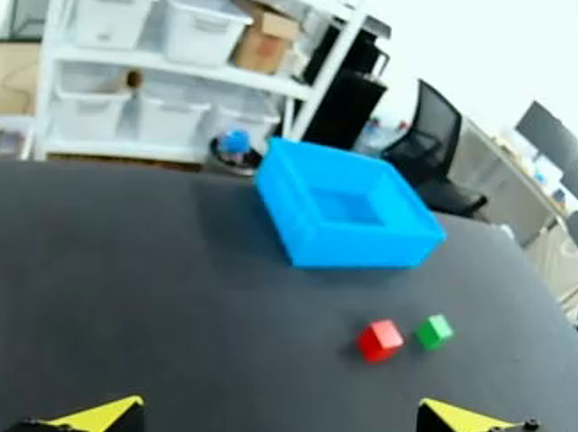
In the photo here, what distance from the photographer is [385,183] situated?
1.947ft

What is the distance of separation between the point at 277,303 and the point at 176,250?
4.48 inches

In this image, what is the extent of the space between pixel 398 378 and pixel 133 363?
0.26m

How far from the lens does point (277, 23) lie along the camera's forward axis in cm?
130.6

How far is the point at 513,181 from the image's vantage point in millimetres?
2852

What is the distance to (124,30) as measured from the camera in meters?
1.11

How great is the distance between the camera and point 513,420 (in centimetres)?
37.7

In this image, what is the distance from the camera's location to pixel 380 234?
1.425ft

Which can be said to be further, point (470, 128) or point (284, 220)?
point (470, 128)

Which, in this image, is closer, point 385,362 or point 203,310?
point 203,310

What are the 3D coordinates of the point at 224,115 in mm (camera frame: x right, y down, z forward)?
(-269, -428, 1533)

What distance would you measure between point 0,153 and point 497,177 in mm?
3531

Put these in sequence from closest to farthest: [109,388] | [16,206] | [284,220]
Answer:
[109,388] → [16,206] → [284,220]

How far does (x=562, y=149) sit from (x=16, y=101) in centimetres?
394.1

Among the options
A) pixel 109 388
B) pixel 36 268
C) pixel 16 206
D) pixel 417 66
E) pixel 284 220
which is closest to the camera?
pixel 109 388

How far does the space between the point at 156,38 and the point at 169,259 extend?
1.29m

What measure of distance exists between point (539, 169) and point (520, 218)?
46.8 centimetres

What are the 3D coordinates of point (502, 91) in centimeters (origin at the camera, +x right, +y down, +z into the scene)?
(168.7, -105.0, 252.9)

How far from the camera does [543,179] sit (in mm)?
2321

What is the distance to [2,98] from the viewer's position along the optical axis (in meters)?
1.66

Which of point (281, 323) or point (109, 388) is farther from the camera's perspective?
point (281, 323)

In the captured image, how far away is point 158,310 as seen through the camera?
0.970 feet

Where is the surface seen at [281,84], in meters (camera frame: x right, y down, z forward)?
(-0.031, -0.553, 1.496)
